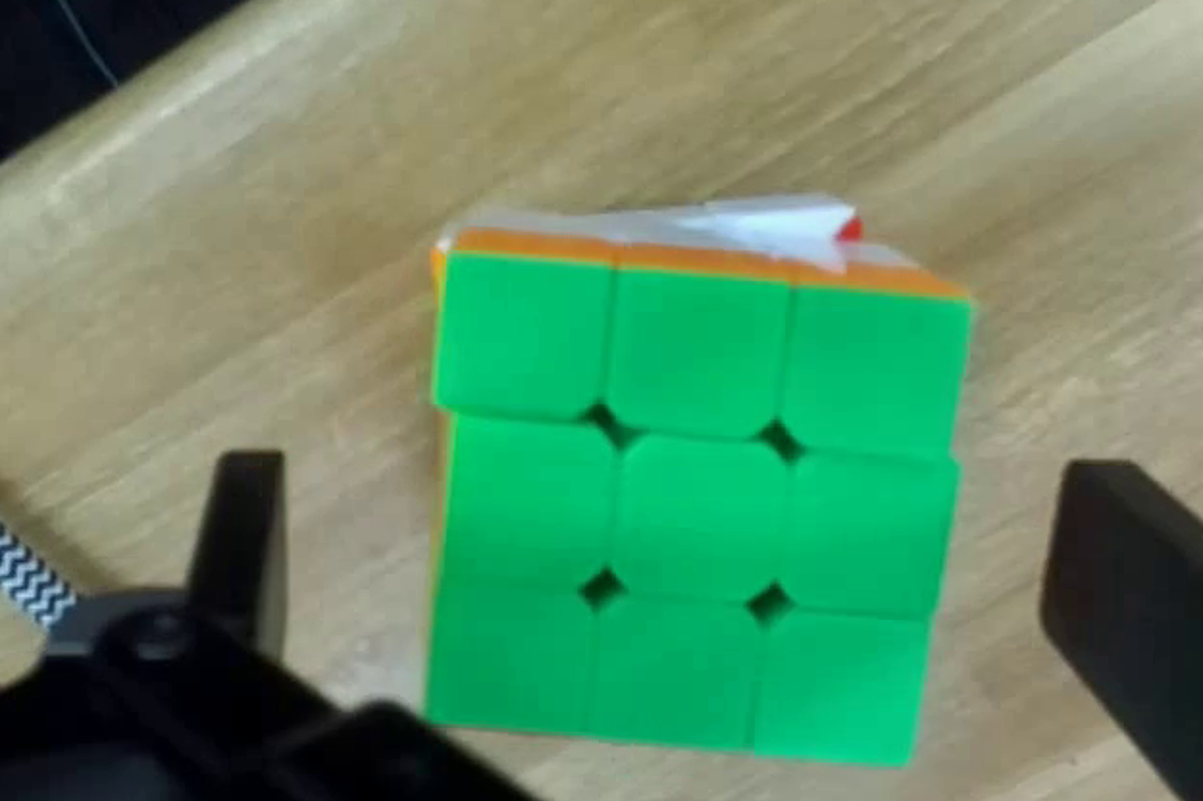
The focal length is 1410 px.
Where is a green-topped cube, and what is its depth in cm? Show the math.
Location: (522, 305)
Edge pixels: (437, 330), (604, 344)
Span in pixels = sqrt((604 - 437)**2 + (344 - 330)**2) = 168 px
Real span ~ 1.8 cm
Depth = focal length * real span / span in pixels = 1410 * 1.8 / 168 = 15.1 cm
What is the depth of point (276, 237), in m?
0.206
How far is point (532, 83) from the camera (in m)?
0.199
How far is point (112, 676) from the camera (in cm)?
10.9
